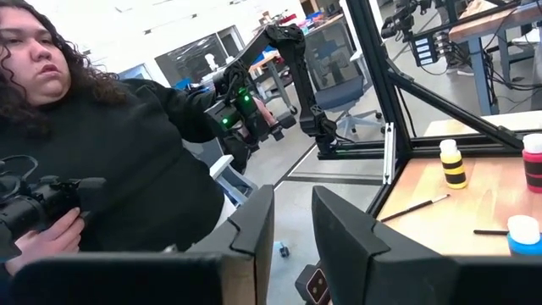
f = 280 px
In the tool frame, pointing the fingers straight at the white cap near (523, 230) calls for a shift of 287 millimeters right and 144 millimeters down.
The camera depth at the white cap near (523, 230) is 320 millimeters.
